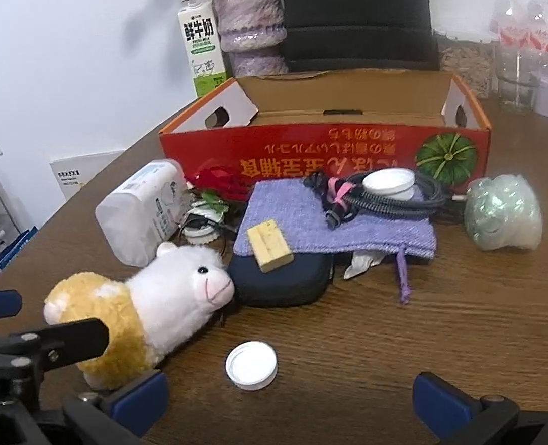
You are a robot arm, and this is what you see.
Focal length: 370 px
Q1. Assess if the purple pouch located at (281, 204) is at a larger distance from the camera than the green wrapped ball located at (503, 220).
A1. Yes

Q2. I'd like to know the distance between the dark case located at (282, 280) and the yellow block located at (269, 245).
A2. 24 mm

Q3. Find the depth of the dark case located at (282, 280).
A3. 237 mm

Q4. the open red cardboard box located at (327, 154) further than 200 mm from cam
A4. Yes

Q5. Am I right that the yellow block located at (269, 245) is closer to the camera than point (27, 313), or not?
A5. Yes

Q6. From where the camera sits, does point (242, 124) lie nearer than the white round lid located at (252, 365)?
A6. No

